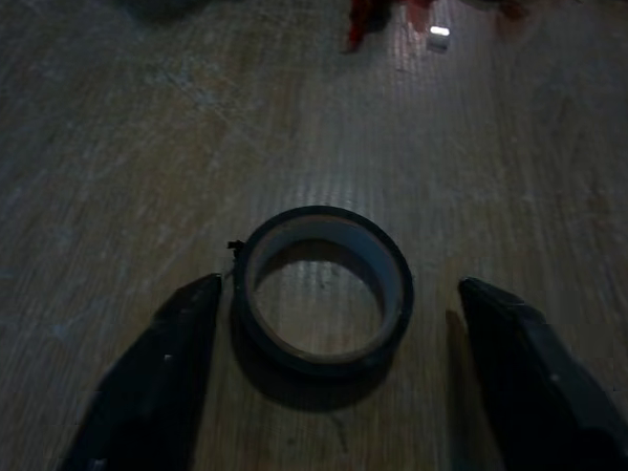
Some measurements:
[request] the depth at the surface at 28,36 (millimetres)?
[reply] The surface at 28,36 has a depth from the camera of 154 millimetres.
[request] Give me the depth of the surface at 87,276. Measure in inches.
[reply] The z-distance from the camera to the surface at 87,276 is 4.4 inches.
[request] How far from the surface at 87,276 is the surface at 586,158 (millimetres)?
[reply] The segment joining the surface at 586,158 and the surface at 87,276 has a length of 167 millimetres.
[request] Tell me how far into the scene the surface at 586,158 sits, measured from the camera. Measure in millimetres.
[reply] The camera sees the surface at 586,158 at a depth of 148 millimetres.
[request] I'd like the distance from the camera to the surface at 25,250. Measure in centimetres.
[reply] The surface at 25,250 appears at a camera distance of 11.3 centimetres.
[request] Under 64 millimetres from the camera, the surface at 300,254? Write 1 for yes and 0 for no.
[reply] 0
